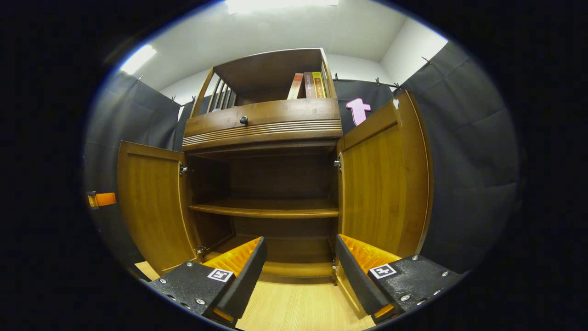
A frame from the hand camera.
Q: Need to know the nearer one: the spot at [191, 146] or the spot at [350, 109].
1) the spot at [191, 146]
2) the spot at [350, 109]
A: 1)
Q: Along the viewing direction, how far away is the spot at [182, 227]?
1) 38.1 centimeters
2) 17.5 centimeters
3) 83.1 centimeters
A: 1)
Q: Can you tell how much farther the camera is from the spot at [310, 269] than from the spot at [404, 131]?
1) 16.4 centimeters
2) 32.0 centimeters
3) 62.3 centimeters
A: 2)
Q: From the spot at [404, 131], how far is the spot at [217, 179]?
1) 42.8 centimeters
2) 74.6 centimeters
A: 2)
